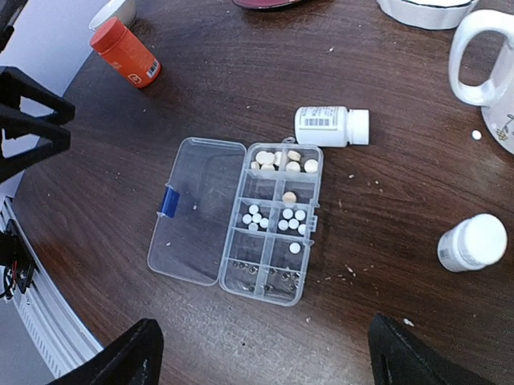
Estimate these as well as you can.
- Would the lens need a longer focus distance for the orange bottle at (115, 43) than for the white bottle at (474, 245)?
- yes
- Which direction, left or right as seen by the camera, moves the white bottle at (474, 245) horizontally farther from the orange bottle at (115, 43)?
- right
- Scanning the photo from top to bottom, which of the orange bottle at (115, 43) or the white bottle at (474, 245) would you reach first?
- the orange bottle
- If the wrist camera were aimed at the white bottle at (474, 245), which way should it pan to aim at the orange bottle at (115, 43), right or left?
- left
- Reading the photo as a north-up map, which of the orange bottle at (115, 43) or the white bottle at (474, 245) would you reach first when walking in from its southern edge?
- the white bottle
